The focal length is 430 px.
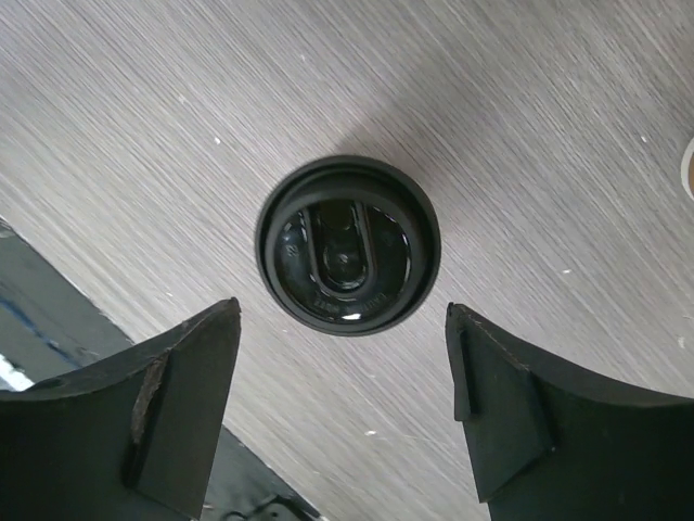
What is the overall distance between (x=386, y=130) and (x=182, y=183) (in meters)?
0.146

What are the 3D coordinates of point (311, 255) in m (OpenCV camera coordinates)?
(-0.017, -0.002, 0.190)

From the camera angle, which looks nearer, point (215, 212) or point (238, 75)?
point (238, 75)

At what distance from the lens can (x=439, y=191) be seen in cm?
27.6

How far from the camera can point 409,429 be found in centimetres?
33.8

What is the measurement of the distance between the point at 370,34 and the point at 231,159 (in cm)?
11.9

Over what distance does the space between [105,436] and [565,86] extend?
27.8cm

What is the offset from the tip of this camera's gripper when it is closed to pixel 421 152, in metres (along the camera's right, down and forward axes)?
(0.049, -0.086, 0.120)

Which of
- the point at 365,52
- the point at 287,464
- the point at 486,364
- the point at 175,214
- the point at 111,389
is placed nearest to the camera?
the point at 111,389

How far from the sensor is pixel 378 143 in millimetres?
271

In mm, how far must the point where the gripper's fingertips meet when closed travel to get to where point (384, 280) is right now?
47

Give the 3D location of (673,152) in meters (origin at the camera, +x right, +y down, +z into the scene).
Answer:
(0.195, -0.064, 0.251)

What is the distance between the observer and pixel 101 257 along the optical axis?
0.324 meters

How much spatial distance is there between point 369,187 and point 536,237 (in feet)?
0.497

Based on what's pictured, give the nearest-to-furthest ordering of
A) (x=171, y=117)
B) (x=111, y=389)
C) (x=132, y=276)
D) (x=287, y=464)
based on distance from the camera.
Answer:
(x=111, y=389) < (x=171, y=117) < (x=132, y=276) < (x=287, y=464)

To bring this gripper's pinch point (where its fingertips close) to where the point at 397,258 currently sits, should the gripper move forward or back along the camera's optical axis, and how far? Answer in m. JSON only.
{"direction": "forward", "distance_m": 0.038}

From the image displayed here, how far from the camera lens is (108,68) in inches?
10.91

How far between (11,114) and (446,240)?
0.316 meters

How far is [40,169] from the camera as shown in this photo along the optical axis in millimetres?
306

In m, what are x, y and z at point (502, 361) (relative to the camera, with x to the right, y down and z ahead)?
(0.034, 0.022, 0.093)

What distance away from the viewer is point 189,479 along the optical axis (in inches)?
4.02

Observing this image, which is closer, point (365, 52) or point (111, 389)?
point (111, 389)

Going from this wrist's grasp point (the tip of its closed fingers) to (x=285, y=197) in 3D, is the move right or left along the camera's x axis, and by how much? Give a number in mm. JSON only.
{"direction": "left", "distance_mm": 25}

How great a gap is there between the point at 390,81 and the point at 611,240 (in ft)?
0.569

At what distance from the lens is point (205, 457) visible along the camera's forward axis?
0.114 metres

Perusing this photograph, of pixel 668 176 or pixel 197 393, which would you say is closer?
pixel 197 393

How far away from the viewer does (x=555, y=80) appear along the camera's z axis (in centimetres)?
24.7
